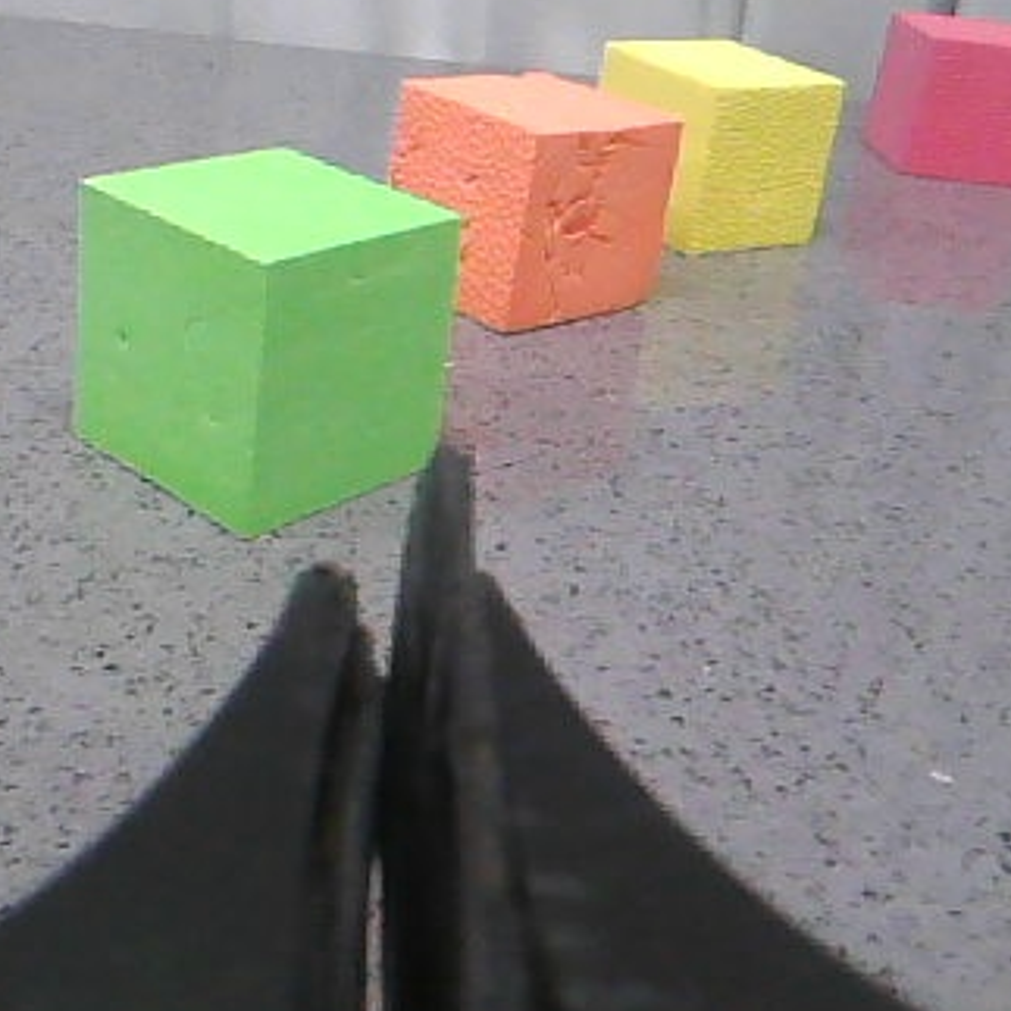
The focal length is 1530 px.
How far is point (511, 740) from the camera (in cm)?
9.0
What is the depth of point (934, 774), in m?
0.27
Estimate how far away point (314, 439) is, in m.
0.32
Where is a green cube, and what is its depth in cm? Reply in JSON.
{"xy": [267, 292], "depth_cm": 29.9}
